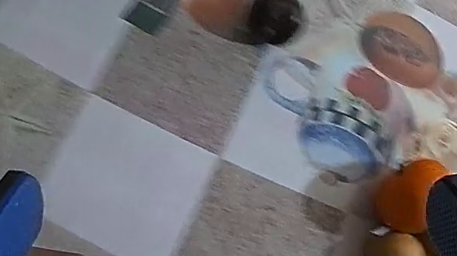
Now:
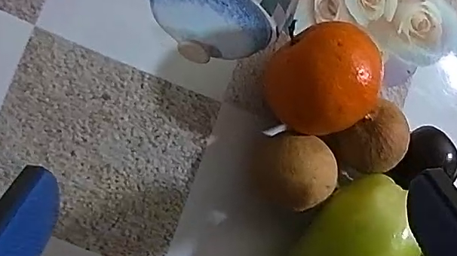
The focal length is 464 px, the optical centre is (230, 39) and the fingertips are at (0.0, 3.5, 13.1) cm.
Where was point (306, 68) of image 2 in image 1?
[403, 188]
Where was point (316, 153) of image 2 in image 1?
[409, 245]
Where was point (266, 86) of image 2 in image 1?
[375, 201]
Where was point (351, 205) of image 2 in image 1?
out of view
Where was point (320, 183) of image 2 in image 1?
out of view
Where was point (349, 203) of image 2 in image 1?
out of view
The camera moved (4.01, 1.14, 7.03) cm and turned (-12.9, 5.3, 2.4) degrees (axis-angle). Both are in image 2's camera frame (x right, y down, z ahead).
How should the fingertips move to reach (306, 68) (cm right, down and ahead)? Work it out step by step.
Same point in image 1: (403, 188)
Lens distortion: too large to triangulate
Estimated depth ≈ 12.5 cm
Right of the camera = (x - centre x) · depth / focal length = (306 - 230) · 12.5 / 464 = 2.0 cm
Down from the camera = (y - centre y) · depth / focal length = (68 - 39) · 12.5 / 464 = 0.8 cm
Offset = (right, down, depth) - fingertips = (2.0, 0.8, 12.5) - (0.0, 3.5, 13.1) = (2.0, -2.7, -0.6) cm
Between the fingers? no
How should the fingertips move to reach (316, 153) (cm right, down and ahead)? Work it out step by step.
Same point in image 1: (409, 245)
Lens distortion: too large to triangulate
Estimated depth ≈ 13.2 cm
Right of the camera ≈ 2.5 cm
Down from the camera ≈ 3.4 cm
Offset = (right, down, depth) - fingertips = (2.5, 3.4, 13.2) - (0.0, 3.5, 13.1) = (2.5, -0.1, 0.1) cm
Between the fingers? maybe
